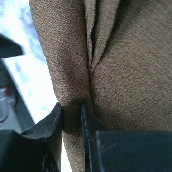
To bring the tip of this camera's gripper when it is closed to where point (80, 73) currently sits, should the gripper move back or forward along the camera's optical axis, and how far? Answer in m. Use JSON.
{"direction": "back", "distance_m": 0.021}

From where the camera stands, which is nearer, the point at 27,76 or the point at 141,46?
the point at 141,46

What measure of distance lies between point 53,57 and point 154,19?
79 millimetres

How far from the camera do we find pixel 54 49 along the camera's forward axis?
0.385 ft

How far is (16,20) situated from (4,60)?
18.2 centimetres

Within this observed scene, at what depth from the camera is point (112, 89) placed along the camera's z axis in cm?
12.1

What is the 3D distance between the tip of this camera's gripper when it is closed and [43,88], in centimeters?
10.4

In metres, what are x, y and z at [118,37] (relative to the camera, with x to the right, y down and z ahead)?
(0.024, -0.036, 0.105)

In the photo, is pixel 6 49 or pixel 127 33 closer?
pixel 127 33

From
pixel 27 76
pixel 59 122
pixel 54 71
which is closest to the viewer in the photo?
pixel 59 122

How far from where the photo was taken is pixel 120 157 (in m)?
0.031

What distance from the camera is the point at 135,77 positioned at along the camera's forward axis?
105mm

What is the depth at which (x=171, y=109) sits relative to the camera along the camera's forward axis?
9.1 cm

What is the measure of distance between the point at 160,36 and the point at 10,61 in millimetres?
354

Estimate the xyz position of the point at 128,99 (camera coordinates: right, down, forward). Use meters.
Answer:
(0.034, 0.011, 0.112)

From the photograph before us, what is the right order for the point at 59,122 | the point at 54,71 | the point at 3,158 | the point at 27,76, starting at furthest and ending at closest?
the point at 27,76 > the point at 54,71 > the point at 59,122 > the point at 3,158

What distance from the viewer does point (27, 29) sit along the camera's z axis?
0.757 ft

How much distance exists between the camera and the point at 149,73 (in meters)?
0.096

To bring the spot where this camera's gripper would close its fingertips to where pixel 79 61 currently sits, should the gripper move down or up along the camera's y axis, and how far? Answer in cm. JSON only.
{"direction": "up", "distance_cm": 4.2}

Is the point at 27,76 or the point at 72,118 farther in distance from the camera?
the point at 27,76

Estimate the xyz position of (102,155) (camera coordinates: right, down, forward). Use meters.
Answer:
(0.004, 0.015, 0.031)

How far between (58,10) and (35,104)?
0.703 feet

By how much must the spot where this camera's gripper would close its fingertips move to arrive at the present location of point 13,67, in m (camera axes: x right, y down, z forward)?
(-0.170, -0.067, 0.195)

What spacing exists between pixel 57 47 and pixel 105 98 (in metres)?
0.062

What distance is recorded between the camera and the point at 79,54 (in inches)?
4.79

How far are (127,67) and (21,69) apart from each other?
10.27 inches

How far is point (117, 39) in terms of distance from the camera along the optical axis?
0.107m
